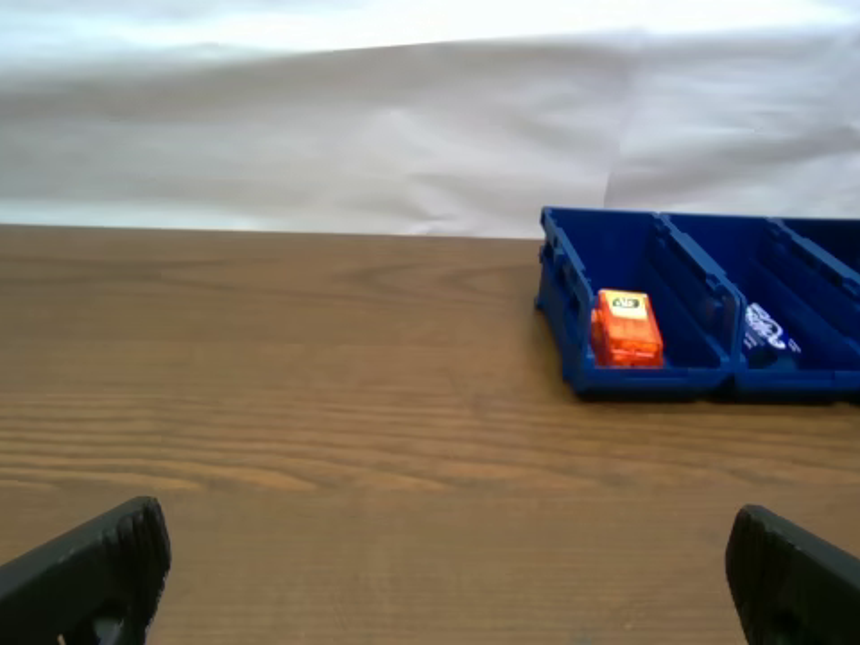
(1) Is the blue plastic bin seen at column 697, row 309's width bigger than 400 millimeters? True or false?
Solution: False.
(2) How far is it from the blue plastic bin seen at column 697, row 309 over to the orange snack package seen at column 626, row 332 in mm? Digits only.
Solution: 55
